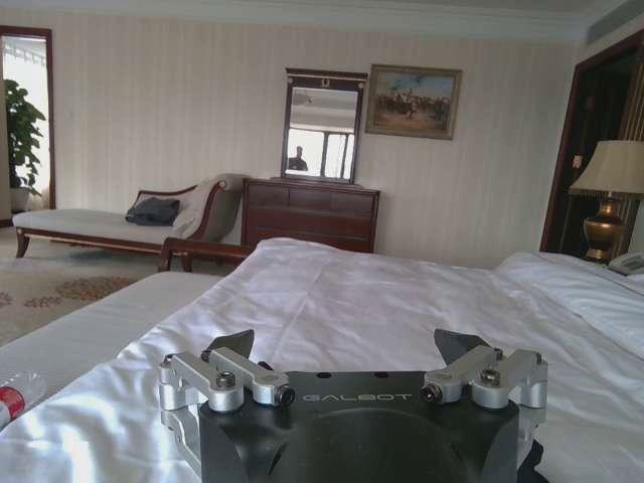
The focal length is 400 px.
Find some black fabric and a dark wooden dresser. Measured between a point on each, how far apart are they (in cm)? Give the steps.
Black fabric: at (155, 211), depth ≈ 339.4 cm
Dark wooden dresser: at (329, 213), depth ≈ 334.6 cm
Gap across the image ≈ 149.4 cm
Depth gap = 339.4 - 334.6 = 4.8 cm
Distance = √(gap across the image² + depth gap²) = √(149.4² + 4.8²) = 149.5 cm
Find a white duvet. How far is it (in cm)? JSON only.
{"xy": [325, 309], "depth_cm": 101.8}
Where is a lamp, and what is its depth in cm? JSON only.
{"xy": [614, 171], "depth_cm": 224.4}
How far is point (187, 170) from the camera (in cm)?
389.1
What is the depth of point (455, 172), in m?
3.662
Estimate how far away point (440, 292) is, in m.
1.273
